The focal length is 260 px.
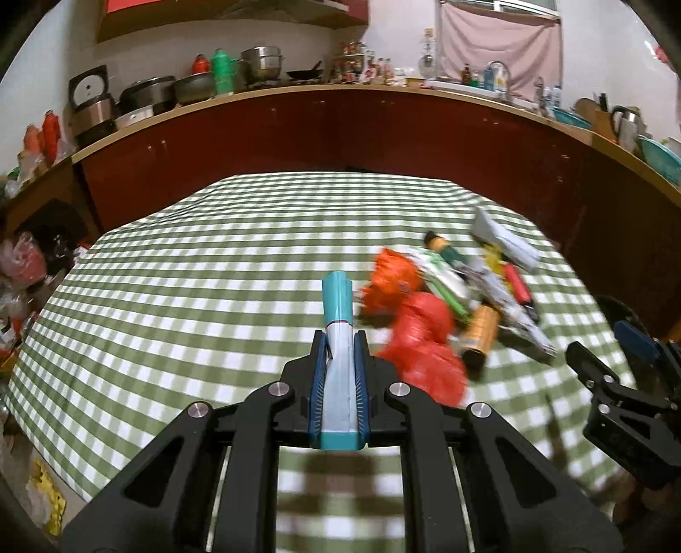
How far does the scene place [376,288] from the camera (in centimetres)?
19.9

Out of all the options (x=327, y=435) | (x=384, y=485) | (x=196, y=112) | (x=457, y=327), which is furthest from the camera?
(x=196, y=112)

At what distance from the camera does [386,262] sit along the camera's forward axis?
213mm

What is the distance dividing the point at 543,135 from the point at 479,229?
1483mm

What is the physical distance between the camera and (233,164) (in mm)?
1184

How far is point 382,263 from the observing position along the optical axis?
8.35 inches

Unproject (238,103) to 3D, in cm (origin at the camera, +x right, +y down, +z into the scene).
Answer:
(-52.5, -86.9, 103.8)

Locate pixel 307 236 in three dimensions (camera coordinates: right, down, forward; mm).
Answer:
(-42, -48, 315)

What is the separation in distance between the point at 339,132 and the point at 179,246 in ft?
5.79

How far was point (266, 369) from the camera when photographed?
18.3cm

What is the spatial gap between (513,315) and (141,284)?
39.5 cm

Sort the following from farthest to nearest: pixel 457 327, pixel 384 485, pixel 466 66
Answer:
1. pixel 466 66
2. pixel 457 327
3. pixel 384 485

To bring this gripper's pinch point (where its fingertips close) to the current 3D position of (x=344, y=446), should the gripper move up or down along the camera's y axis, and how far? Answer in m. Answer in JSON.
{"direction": "down", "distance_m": 0.025}

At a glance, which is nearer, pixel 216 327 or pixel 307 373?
pixel 307 373

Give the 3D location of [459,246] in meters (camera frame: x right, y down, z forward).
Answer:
(0.141, -0.035, 0.292)

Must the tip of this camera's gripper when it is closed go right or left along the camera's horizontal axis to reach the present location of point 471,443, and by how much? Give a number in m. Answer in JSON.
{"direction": "right", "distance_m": 0.037}

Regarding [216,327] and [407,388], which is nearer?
[407,388]

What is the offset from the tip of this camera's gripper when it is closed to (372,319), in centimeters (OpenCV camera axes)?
(2.5, 0.2, 8.7)

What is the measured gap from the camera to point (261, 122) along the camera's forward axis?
1.20 metres

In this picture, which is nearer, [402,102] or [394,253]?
[394,253]

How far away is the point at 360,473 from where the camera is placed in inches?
4.96

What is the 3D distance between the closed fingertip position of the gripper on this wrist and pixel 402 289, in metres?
0.09

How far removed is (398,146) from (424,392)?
1.91 m

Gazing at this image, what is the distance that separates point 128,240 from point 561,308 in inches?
24.48

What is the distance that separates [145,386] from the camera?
160 millimetres

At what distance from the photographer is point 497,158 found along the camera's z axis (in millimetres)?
1315

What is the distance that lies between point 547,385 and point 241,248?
347mm
